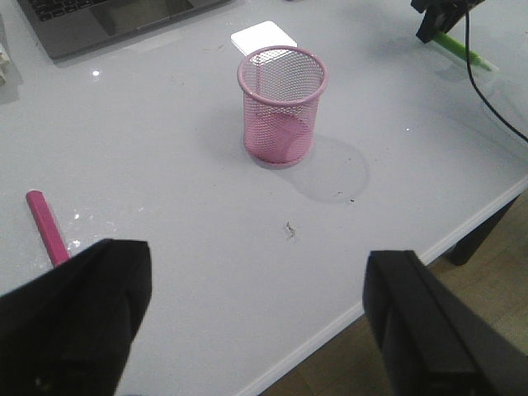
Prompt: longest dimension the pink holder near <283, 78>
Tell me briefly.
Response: It's 12.5cm long.

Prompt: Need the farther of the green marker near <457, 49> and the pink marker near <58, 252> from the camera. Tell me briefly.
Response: the green marker

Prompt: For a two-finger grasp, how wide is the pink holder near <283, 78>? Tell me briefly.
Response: The pink holder near <283, 78>: about 7.4cm.

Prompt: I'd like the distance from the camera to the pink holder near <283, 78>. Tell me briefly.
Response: 44.7cm.

